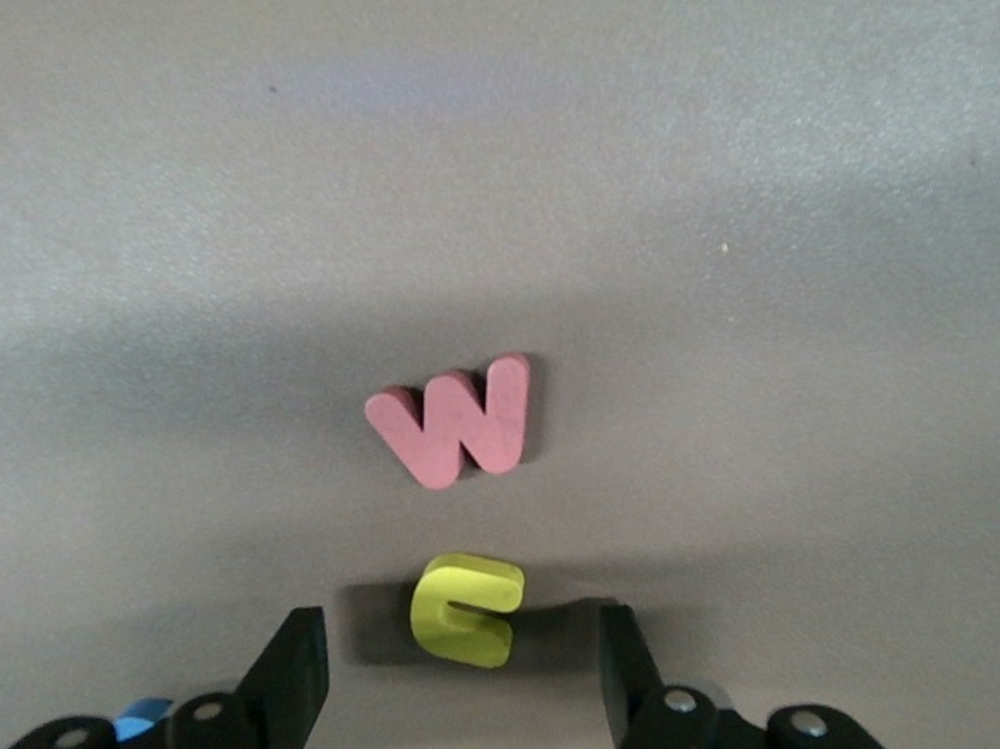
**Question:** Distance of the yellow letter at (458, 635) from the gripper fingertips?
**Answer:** My estimate: 0.4 in.

